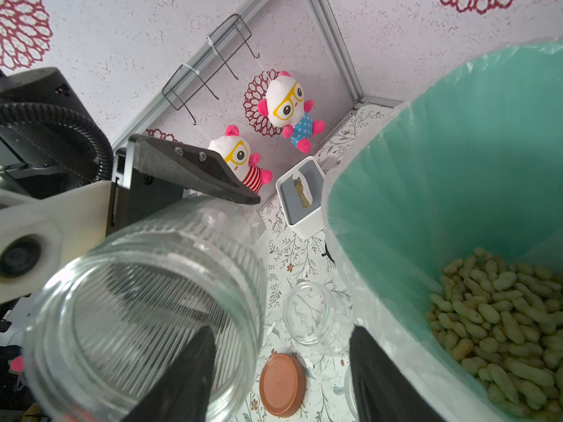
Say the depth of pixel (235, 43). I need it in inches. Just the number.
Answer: 22
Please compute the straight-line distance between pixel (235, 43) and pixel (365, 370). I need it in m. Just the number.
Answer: 0.66
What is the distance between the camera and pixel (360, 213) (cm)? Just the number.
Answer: 23
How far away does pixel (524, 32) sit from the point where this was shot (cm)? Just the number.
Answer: 34
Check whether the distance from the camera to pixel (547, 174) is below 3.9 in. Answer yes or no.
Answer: No
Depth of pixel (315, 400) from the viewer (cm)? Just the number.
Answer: 37
